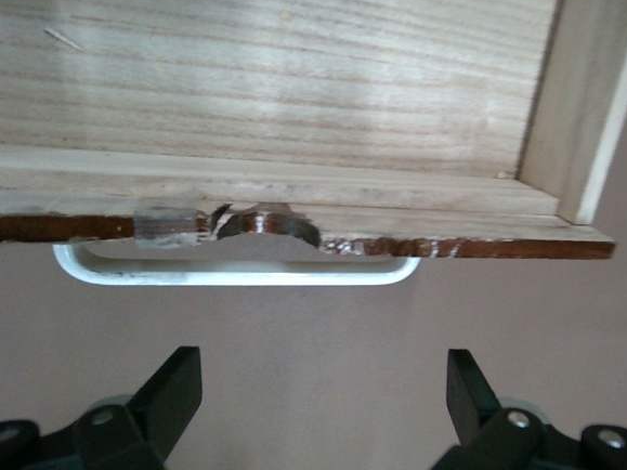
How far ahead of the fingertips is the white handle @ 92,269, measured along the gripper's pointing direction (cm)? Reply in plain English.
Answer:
The approach depth from the fingertips to the white handle @ 92,269 is about 2.3 cm.
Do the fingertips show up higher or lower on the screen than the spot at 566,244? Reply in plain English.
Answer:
The fingertips are lower in the camera image.
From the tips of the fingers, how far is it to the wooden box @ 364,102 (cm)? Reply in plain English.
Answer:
The distance from the fingertips to the wooden box is 13.0 cm.
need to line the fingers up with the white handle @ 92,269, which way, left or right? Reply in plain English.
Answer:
To center on the white handle @ 92,269, the arm must translate left.
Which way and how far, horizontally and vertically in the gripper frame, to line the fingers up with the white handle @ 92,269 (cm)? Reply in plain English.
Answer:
The sideways and vertical offset from the gripper's axis to the white handle @ 92,269 is 10.3 cm to the left and 3.6 cm up.
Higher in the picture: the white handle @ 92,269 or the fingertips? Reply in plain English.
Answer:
In the picture, the white handle @ 92,269 appears higher than the fingertips.
